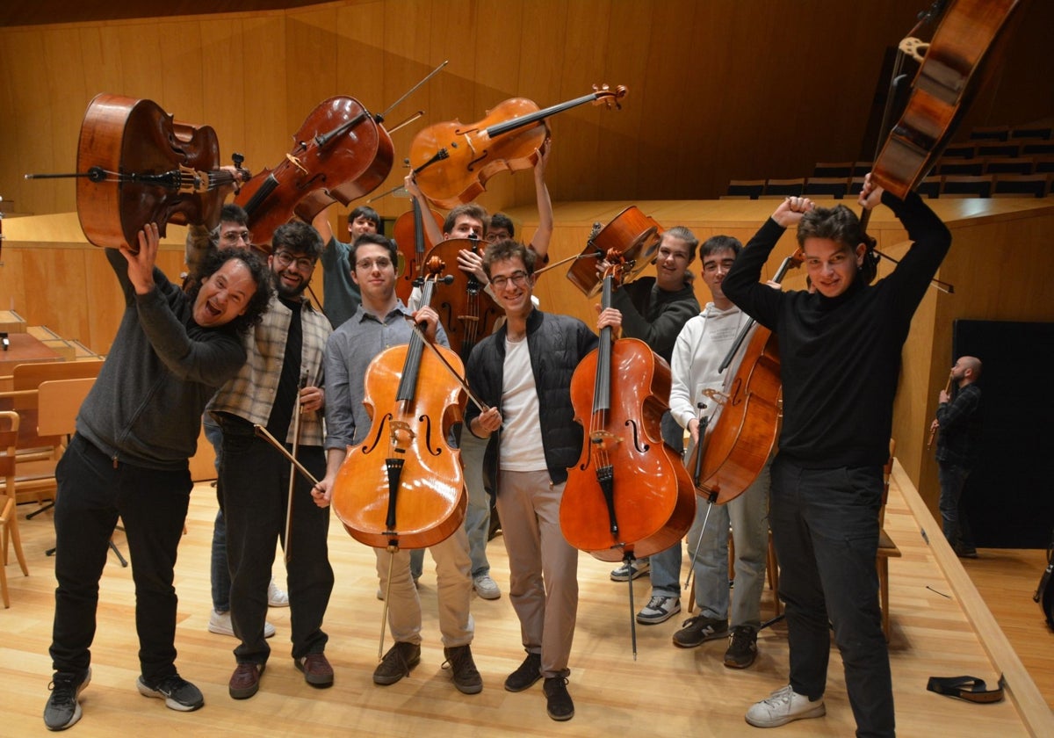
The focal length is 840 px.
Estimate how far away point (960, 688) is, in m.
2.836
